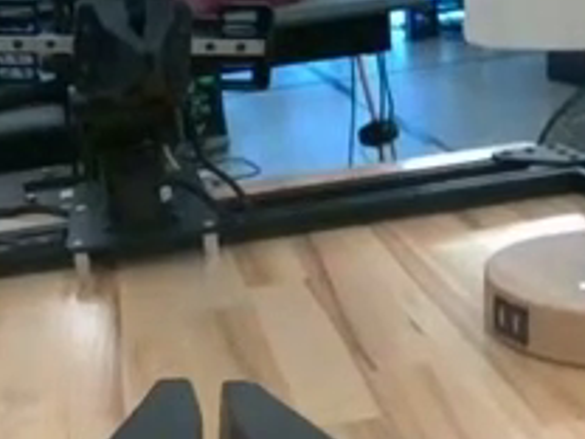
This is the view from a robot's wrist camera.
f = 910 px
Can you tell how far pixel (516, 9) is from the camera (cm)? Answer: It's roughly 48.1 cm from the lens.
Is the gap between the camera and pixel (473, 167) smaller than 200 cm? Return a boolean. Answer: True
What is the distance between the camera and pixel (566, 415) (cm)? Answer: The depth is 48.0 cm.
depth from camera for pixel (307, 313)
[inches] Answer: Pixel (307, 313) sits about 24.3 in away.
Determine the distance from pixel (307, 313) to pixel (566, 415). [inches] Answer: Roughly 7.4 in.
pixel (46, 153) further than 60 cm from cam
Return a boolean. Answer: True
